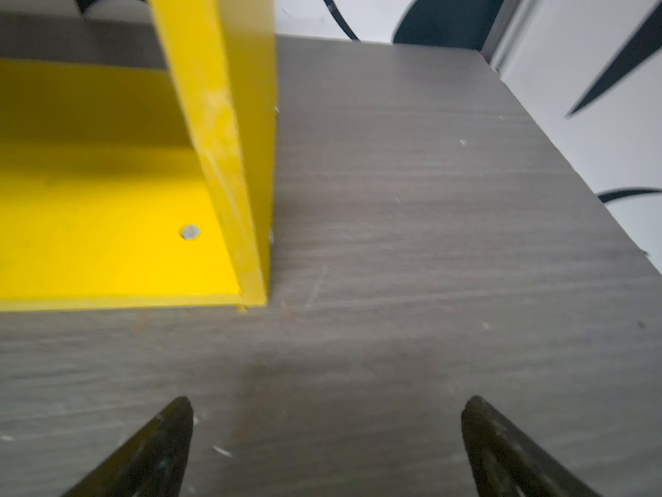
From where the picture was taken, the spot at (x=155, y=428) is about 7.5 cm away.
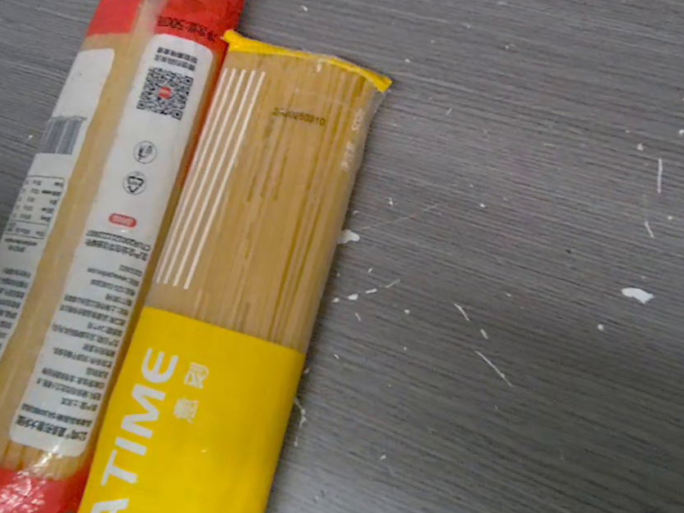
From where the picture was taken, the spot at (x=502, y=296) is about 25.6 cm away.
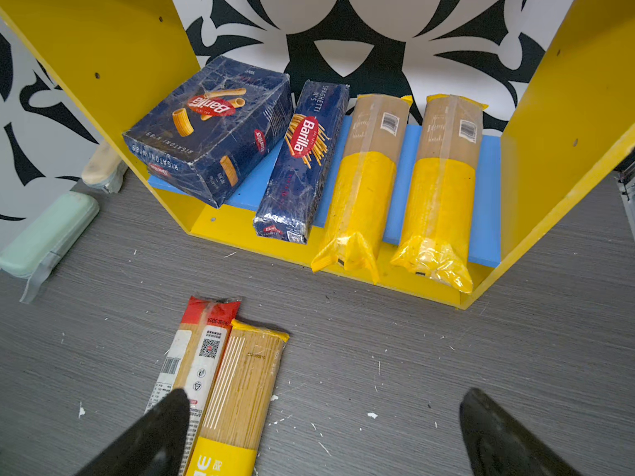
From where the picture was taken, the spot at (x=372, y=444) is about 35.0 cm away.
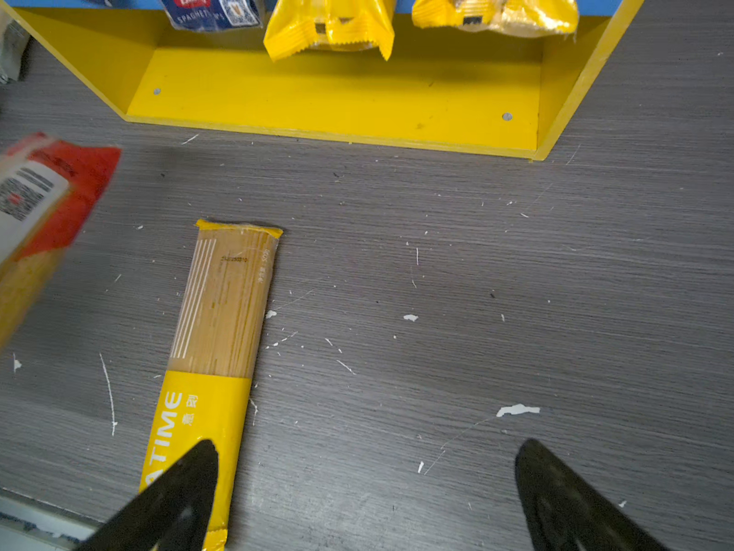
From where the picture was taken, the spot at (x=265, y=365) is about 29.0 cm away.
